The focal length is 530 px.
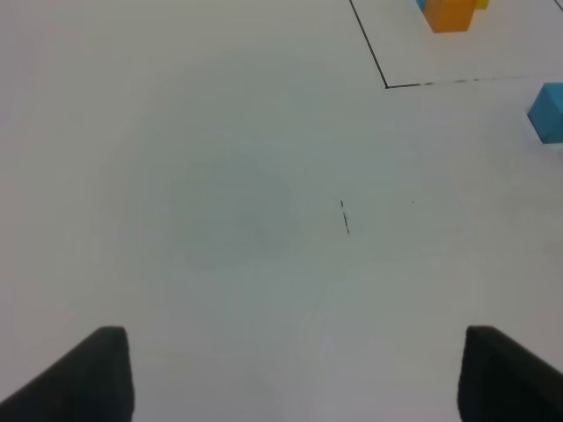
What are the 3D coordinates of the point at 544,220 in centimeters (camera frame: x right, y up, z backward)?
(21.4, -0.5, -44.5)

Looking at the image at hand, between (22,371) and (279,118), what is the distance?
29.7 centimetres

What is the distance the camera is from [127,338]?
0.37 m

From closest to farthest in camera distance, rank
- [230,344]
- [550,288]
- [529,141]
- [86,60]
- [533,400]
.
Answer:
[533,400] < [230,344] < [550,288] < [529,141] < [86,60]

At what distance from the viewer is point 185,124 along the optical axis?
495 mm

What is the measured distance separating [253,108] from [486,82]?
239 millimetres

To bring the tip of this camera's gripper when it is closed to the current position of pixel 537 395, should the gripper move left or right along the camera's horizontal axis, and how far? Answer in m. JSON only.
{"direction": "right", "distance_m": 0.040}

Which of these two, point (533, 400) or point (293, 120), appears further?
point (293, 120)

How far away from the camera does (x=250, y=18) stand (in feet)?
1.95

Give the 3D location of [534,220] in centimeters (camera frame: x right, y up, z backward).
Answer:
(20.5, -0.5, -44.5)

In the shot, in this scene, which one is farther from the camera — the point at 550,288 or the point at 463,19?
the point at 463,19

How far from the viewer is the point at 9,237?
414 millimetres

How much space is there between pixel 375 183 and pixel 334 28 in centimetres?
22.0

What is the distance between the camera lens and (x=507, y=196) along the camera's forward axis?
18.05 inches

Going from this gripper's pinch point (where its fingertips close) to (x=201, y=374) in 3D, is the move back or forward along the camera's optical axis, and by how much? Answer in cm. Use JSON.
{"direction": "forward", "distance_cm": 23.4}

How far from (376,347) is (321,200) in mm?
133

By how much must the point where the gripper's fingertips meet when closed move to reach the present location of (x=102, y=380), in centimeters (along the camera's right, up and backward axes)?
(-4.1, -0.4, 1.4)

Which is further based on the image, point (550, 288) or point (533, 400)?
point (550, 288)

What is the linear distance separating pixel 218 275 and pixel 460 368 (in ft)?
0.60

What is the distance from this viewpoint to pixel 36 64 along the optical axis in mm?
534

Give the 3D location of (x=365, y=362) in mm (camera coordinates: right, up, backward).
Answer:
(54, -102, -367)

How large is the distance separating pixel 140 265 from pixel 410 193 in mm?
230

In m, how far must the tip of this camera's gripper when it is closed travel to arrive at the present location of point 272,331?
0.26

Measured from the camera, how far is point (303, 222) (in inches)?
17.08

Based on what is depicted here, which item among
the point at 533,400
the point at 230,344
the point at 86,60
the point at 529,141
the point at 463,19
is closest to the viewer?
the point at 533,400

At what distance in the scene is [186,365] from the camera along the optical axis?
0.36m

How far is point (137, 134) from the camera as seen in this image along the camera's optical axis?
1.591ft
